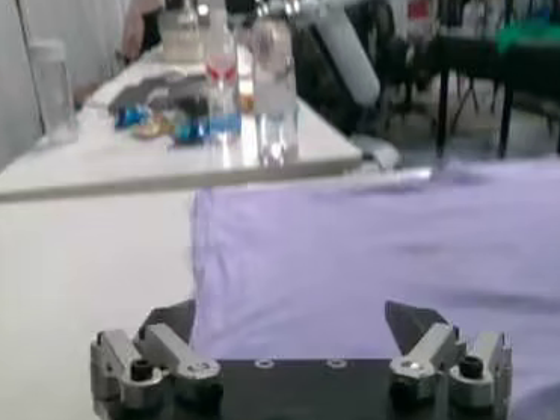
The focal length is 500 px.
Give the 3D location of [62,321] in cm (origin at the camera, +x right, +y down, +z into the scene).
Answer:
(-15.8, 8.0, 35.6)

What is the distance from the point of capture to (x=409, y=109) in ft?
11.072

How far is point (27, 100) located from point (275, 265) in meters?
2.872

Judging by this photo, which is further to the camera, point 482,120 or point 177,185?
point 482,120

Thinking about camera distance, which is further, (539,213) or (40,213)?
(40,213)

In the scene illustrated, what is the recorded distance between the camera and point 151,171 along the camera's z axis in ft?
1.957

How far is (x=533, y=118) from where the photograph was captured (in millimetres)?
3026

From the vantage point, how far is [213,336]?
0.326 m

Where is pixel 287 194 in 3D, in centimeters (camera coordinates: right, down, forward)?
(0.7, -1.6, 50.5)

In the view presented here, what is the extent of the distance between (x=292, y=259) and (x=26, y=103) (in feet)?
9.331

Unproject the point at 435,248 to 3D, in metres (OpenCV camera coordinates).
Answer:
(0.124, 0.030, 0.403)

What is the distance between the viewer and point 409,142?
2.833m

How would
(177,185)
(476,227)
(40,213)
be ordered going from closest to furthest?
(476,227) → (40,213) → (177,185)

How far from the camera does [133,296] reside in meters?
0.376

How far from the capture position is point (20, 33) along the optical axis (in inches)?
108.45

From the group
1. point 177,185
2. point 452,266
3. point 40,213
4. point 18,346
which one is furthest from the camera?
point 177,185

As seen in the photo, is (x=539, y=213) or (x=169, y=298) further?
(x=539, y=213)

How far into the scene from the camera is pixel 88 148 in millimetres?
704

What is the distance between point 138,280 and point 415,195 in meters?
0.267

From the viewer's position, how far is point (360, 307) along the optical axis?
0.343 meters

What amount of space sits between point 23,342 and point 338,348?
0.706ft

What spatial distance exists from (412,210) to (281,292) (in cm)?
16.4

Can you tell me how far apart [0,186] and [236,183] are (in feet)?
0.955
